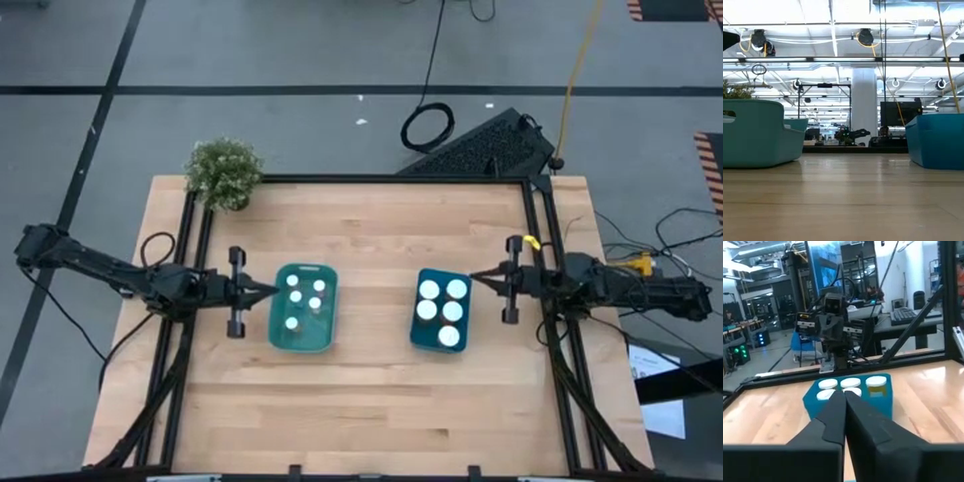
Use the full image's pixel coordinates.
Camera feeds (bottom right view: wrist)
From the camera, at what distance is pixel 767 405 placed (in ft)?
1.977

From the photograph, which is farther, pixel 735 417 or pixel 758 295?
pixel 758 295

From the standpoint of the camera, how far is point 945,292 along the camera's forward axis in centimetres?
68.6

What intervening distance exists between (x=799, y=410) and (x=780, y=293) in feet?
16.848

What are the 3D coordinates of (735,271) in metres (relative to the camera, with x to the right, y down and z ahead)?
(-2.572, -2.142, 4.936)

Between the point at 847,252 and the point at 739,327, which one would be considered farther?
the point at 739,327

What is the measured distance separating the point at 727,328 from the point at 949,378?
15.623 feet

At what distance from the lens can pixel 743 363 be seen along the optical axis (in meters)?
4.759

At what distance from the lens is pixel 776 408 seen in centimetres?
57.5

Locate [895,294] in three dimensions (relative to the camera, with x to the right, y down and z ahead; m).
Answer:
(0.980, -1.286, 4.245)

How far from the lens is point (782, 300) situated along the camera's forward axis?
5.192 metres

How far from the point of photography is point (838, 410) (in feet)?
0.269

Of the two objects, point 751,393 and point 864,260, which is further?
point 864,260

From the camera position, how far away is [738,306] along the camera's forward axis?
4915mm

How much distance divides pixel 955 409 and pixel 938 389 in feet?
0.322

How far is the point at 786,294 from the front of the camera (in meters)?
5.165

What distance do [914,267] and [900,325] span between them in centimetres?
346.5
